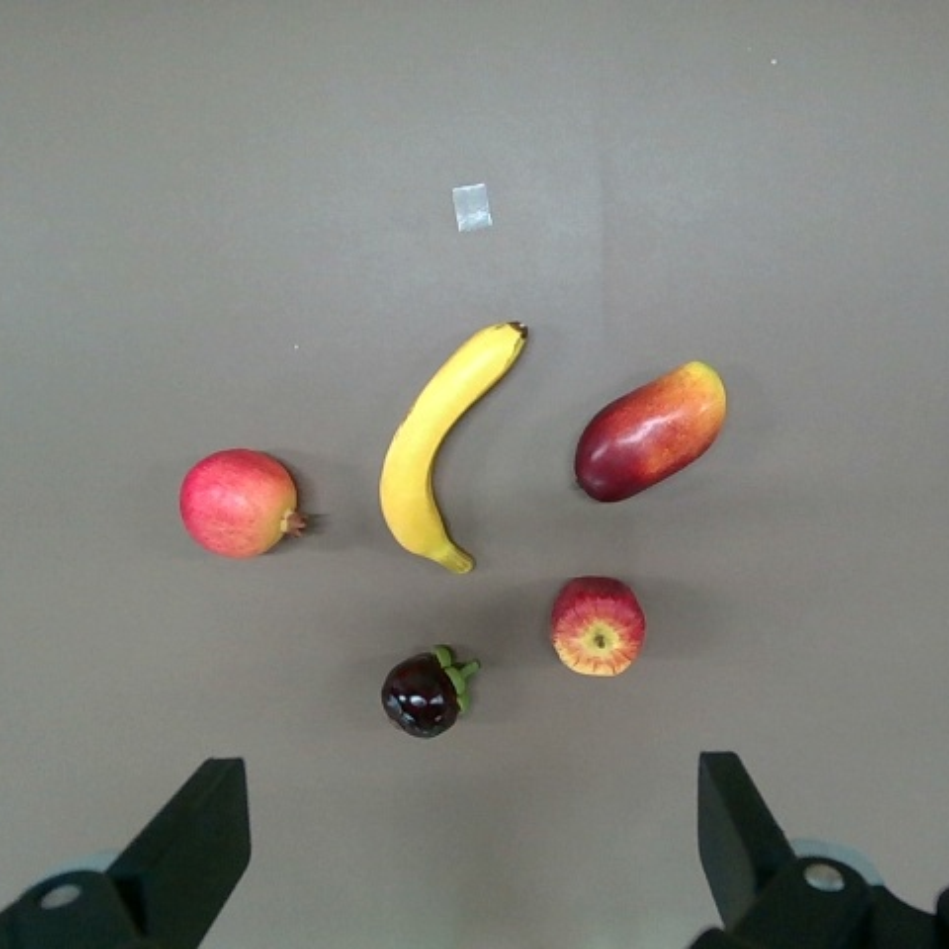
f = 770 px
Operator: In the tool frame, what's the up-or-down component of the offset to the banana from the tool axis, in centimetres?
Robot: up 11.4 centimeters
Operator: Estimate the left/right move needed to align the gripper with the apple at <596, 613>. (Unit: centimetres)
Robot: right 5.9 centimeters
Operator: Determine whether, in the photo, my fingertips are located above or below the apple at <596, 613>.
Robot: below
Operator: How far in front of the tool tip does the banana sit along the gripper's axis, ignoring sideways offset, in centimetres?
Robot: 37.5 centimeters
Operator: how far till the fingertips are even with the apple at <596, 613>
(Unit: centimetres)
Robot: 37.4 centimeters
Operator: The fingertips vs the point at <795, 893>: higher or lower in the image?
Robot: higher
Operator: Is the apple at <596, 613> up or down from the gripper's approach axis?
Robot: down
